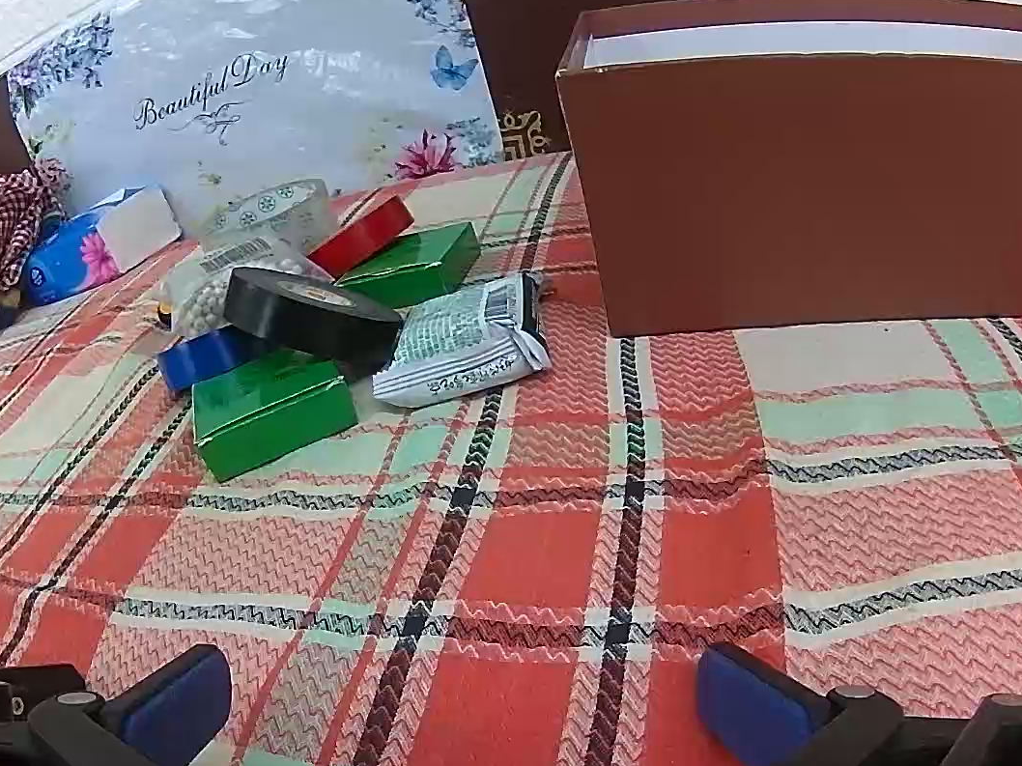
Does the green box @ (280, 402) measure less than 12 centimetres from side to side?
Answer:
yes
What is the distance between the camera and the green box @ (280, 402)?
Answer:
That's 24.9 centimetres.
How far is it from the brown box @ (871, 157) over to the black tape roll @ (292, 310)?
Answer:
Approximately 21.5 centimetres.
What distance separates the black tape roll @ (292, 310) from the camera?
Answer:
Roughly 26.2 centimetres from the viewpoint.
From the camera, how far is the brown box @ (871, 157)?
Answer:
18.9 centimetres.
